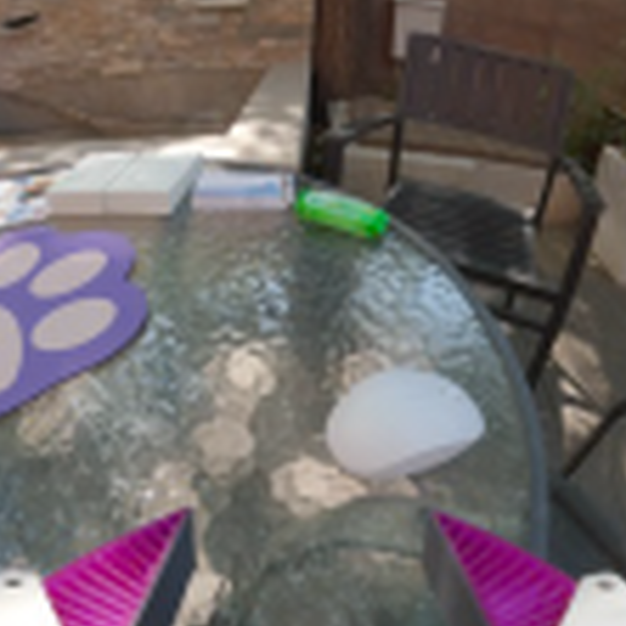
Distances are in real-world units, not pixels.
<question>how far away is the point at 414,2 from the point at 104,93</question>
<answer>2.11 m</answer>
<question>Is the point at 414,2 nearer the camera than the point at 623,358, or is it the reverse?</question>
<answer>the point at 623,358</answer>
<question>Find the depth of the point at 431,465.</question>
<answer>0.26 m</answer>
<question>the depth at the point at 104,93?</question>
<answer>2.91 m</answer>
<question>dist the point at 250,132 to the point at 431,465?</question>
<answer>1.48 m</answer>
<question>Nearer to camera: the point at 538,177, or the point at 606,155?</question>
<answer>the point at 606,155</answer>
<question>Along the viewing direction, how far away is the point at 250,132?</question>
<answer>1.55 m</answer>
